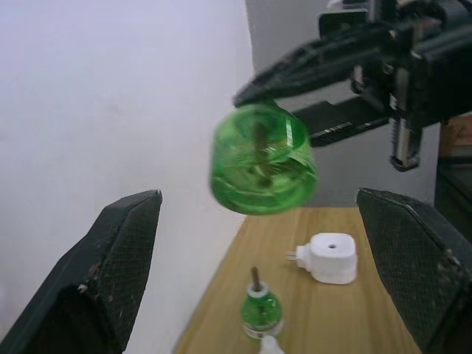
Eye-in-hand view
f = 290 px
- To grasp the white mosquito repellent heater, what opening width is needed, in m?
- 0.089 m
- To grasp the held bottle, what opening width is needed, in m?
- 0.043 m
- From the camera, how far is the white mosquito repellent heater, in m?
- 0.353 m
